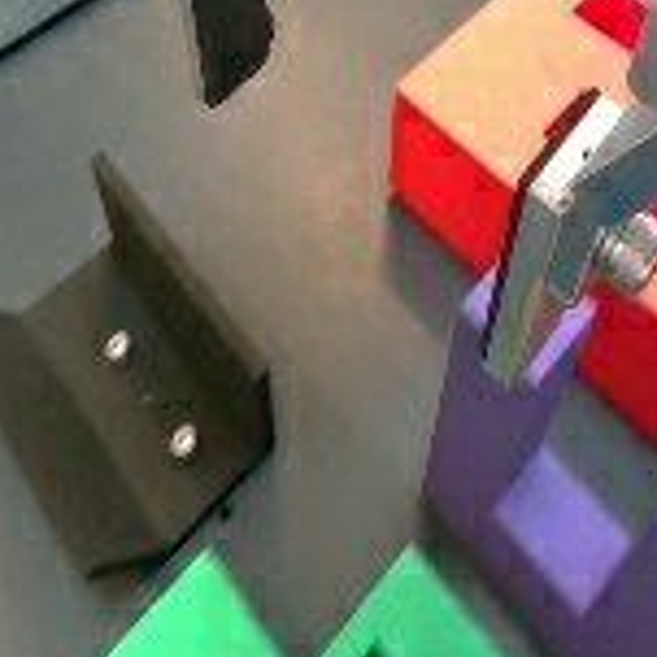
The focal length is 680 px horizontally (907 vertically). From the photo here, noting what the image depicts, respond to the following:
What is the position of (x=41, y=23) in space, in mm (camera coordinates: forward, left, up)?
(418, 179, 142)

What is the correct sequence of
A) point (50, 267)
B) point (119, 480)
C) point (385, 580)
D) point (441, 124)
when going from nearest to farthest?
point (385, 580), point (119, 480), point (441, 124), point (50, 267)

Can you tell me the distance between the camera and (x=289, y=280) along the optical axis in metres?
0.34

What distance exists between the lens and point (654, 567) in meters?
0.19

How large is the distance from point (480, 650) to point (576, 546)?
45mm

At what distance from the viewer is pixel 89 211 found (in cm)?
35.6

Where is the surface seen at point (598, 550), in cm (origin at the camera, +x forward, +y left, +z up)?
(24.0, -9.5, -5.9)

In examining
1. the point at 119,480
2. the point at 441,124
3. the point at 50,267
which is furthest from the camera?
the point at 50,267

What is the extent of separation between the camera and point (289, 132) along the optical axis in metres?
0.38

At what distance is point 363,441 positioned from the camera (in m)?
0.30

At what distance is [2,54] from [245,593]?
0.992 feet

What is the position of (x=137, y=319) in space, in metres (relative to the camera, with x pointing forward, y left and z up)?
(0.318, 0.090, 0.003)

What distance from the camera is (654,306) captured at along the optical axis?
262 millimetres

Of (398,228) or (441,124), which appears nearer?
(441,124)

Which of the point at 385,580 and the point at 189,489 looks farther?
the point at 189,489

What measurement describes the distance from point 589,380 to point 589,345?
0.75 inches

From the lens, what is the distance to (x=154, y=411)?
0.30 m

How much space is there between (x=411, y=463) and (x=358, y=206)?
4.48 inches

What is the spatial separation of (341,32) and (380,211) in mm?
114

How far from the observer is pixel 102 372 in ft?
1.00

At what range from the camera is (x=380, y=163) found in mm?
372

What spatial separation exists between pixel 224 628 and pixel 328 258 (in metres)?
0.15
